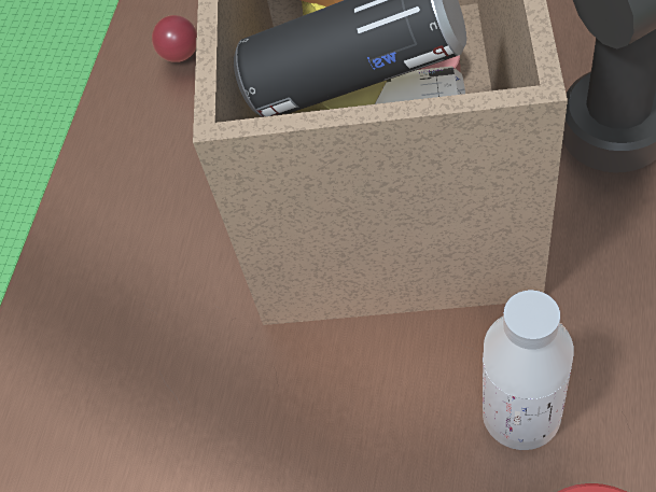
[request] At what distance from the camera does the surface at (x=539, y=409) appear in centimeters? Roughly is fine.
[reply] It's about 61 cm away.
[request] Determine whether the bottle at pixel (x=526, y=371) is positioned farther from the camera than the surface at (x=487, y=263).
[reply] no
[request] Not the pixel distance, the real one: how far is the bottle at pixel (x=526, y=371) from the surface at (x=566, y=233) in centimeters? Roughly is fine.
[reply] Around 20 cm.
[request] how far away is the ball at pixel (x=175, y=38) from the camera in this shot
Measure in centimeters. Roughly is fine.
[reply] Somewhere near 85 cm.
